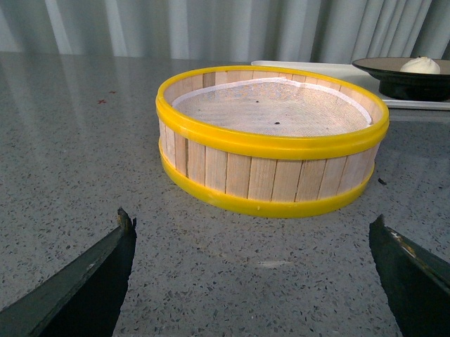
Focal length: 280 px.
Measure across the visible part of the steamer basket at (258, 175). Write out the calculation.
True size ≈ 17.9 cm
Opposite edges: (159, 129), (375, 154)
Size in pixels = √((375 - 159)² + (154 - 129)²) = 217 px
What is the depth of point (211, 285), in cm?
16.4
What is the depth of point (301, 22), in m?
0.668
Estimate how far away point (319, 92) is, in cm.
34.9
